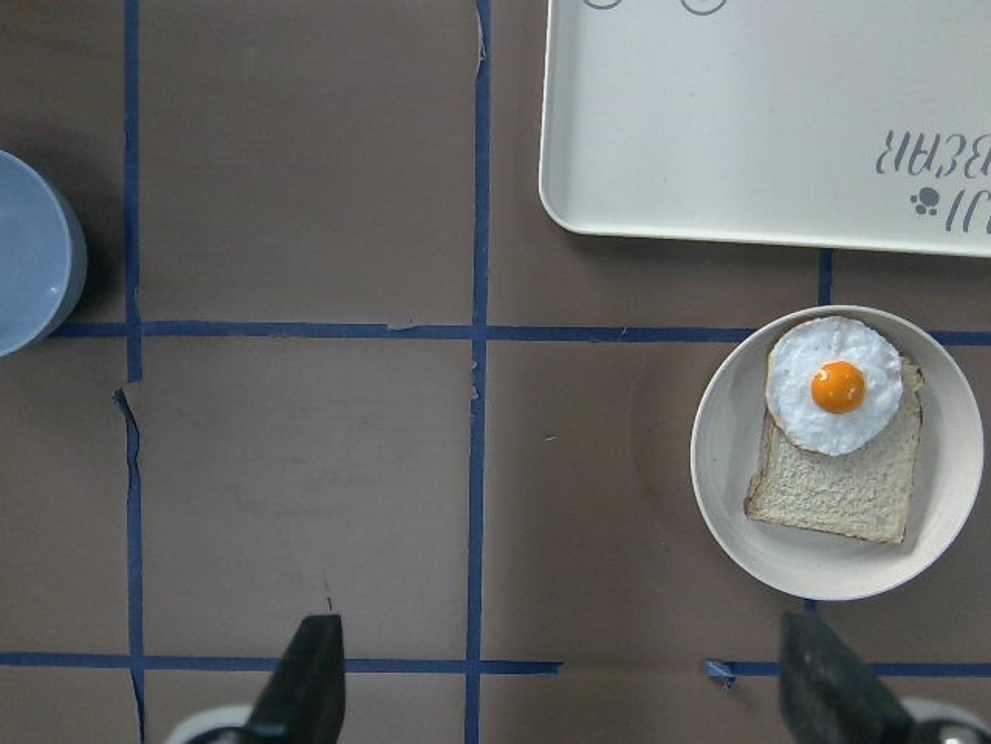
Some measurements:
tool tip to the bread along axis: 32.7 centimeters
hand lateral shift for the bread: 23.2 centimeters to the right
